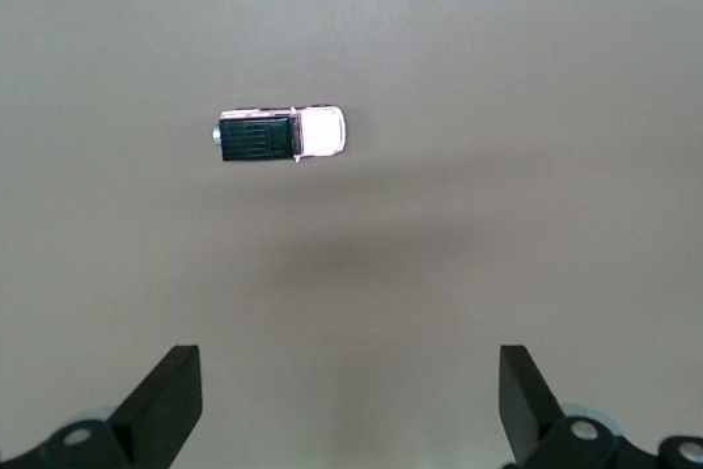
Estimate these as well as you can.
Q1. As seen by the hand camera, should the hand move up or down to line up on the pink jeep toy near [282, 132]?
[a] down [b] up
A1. b

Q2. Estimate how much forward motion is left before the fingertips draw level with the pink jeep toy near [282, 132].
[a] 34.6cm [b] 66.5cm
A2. a

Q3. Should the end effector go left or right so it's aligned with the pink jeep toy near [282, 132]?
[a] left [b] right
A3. a

